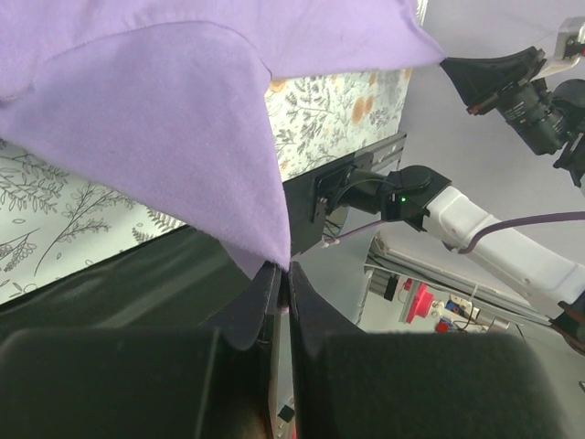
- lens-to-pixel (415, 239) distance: 83.3 centimetres
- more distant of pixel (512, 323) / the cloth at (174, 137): pixel (512, 323)
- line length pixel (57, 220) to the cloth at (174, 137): 9.6 centimetres
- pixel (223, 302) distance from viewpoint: 39.3 centimetres
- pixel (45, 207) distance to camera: 20.2 centimetres
